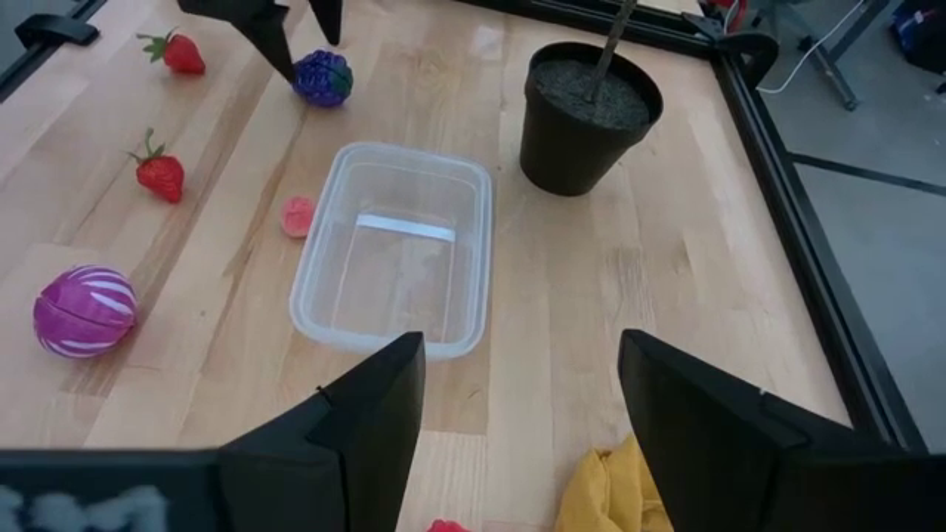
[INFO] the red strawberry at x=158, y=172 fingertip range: 35.8 centimeters.
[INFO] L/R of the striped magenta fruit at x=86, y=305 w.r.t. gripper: Left.
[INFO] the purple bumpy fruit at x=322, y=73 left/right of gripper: Left.
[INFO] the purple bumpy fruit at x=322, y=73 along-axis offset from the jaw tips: 37.0 centimeters.
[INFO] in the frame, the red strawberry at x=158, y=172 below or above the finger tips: Above.
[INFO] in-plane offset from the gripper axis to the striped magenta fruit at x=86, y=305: Left by 23.3 centimeters; down by 5.9 centimeters.
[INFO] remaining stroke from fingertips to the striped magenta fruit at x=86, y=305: 14.9 centimeters.
